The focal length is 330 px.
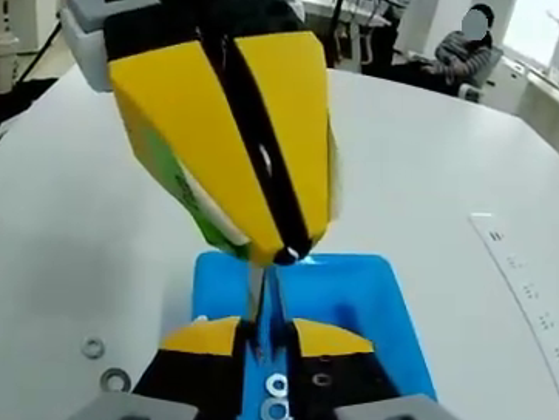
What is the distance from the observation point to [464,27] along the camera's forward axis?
1719 mm

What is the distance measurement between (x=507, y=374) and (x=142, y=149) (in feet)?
0.99

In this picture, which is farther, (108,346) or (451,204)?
(451,204)

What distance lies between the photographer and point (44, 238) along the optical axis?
21.2 cm

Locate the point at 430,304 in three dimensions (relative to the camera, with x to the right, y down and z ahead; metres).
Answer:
(0.126, 0.082, 0.246)

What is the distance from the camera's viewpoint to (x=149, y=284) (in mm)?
213

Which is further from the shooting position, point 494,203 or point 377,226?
point 494,203

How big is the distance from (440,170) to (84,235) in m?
0.43

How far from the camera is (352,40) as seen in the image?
197.3cm

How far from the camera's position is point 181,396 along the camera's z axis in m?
0.07

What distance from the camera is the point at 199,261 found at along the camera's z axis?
177 millimetres

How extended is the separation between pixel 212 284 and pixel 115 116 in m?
0.29

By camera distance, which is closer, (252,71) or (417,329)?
(252,71)

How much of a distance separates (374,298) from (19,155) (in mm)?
369

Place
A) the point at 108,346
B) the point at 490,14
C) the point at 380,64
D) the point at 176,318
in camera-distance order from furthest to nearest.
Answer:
the point at 380,64 > the point at 490,14 > the point at 176,318 > the point at 108,346

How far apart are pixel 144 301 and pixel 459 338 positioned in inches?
9.55

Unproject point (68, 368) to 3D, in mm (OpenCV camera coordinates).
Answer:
(-126, 102, 152)

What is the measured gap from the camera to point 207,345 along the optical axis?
0.293 feet

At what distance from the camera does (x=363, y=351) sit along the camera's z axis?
8.8cm

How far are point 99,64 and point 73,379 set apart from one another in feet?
0.59

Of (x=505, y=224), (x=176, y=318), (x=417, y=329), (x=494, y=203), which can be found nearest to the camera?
(x=176, y=318)

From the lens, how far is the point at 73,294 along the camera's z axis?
19.0cm

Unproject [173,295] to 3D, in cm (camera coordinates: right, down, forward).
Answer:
(-7.2, 6.1, 21.3)
